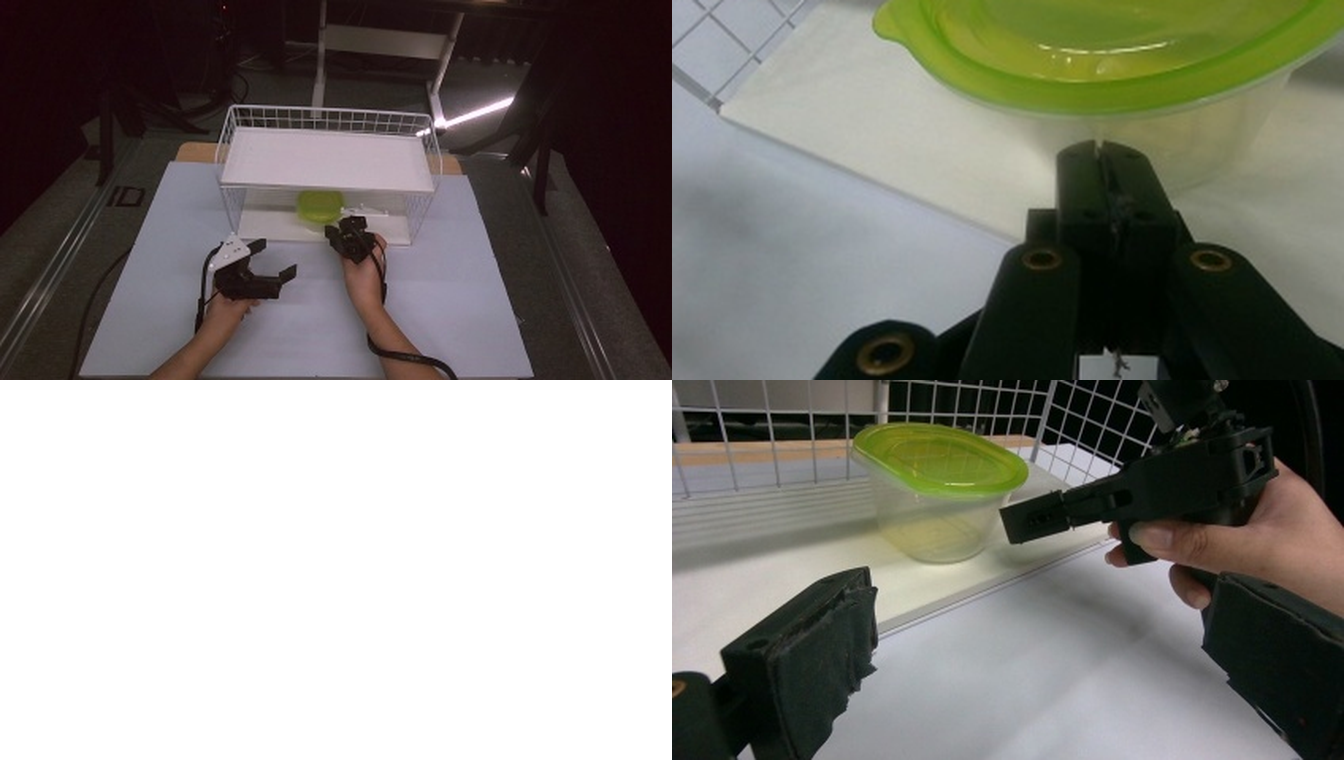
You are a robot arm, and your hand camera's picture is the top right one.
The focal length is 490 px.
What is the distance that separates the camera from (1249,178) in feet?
0.434

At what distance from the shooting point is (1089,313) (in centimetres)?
8.3

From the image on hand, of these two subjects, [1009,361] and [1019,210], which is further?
[1019,210]

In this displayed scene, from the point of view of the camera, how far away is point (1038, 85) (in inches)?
3.65

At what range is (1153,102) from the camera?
7.2cm

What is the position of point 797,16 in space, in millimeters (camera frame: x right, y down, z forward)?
(-119, -99, 280)

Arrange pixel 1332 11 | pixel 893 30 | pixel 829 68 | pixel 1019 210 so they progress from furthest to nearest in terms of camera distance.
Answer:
pixel 829 68, pixel 1019 210, pixel 893 30, pixel 1332 11

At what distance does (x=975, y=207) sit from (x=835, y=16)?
0.471 ft

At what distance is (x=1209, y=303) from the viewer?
0.063 metres

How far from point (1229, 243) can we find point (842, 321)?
0.413ft

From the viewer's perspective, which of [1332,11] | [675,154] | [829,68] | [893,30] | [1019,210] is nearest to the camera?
[1332,11]

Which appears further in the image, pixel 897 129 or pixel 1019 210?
pixel 897 129

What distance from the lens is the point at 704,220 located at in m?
0.216

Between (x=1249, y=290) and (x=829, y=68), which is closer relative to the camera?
(x=1249, y=290)

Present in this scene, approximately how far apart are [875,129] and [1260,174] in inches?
5.41

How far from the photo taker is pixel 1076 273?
0.232ft

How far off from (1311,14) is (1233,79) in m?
0.019

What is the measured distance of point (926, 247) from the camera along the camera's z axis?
17.4 cm

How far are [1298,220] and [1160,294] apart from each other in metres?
0.068

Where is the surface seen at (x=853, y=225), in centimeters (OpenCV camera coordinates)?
(-5.8, 1.3, 19.0)

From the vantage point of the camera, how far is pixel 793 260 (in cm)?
18.9

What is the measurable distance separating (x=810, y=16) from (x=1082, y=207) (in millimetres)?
219

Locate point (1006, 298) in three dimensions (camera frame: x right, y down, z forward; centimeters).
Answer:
(0.0, 1.5, 6.6)
